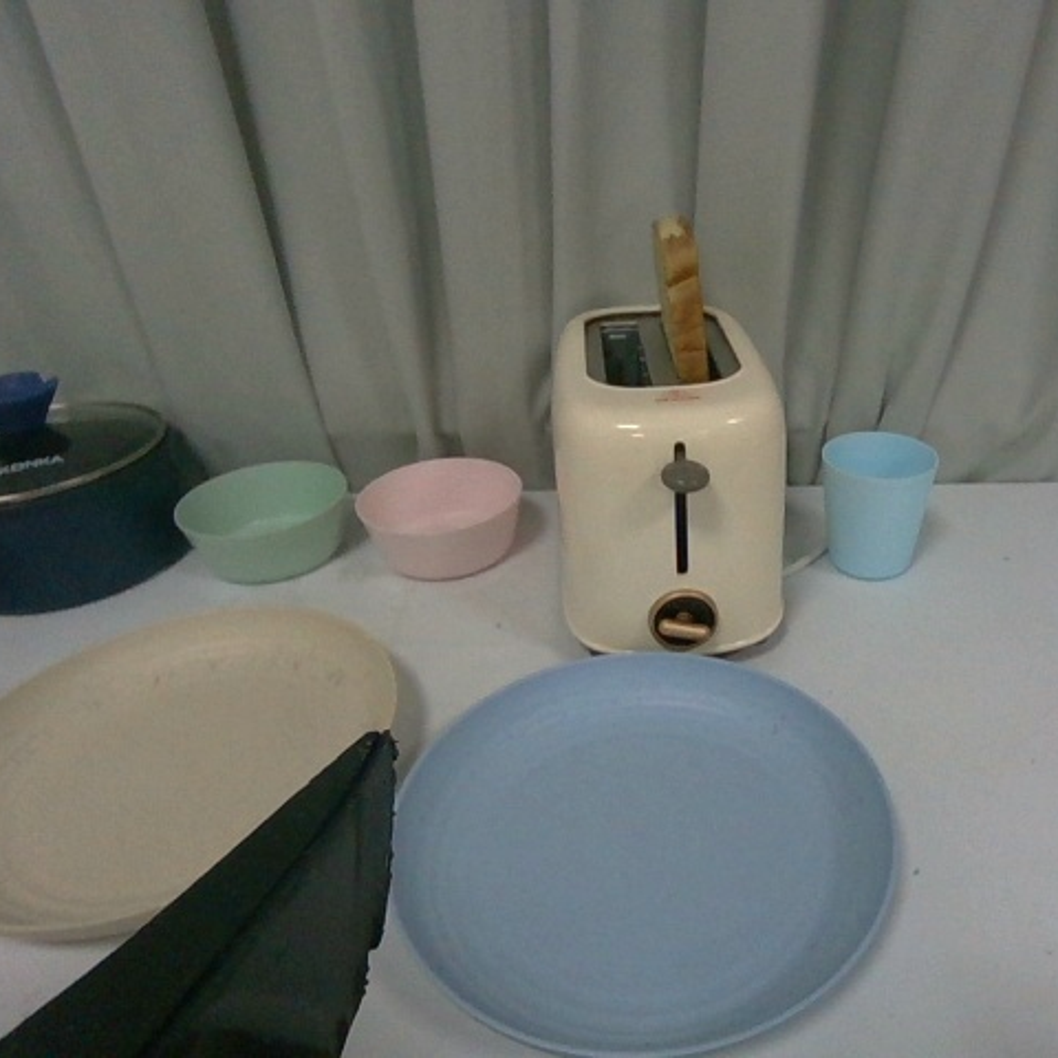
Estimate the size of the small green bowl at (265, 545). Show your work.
Real size: about 10.5 cm
Edge pixels: (187, 538), (345, 507)
Size in the image = sqrt((345 - 187)^2 + (538 - 507)^2) = 161 px
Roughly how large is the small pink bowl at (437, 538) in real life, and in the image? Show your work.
Real size: about 11.1 cm
Edge pixels: (360, 519), (516, 519)
Size in the image = 516 - 360 = 156 px
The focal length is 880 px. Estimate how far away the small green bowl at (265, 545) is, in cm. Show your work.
Depth = focal length * real size / size in the image = 880 * 10.5 / 161 = 57.4 cm
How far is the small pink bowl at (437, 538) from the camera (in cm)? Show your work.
Depth = focal length * real size / size in the image = 880 * 11.1 / 156 = 62.6 cm
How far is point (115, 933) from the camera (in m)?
0.371
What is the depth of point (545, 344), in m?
0.649
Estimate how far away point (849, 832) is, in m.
0.401
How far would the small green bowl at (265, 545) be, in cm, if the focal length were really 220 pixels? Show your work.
Depth = focal length * real size / size in the image = 220 * 10.5 / 161 = 14.3 cm
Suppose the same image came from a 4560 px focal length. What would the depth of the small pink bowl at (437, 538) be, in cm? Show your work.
Depth = focal length * real size / size in the image = 4560 * 11.1 / 156 = 324.5 cm
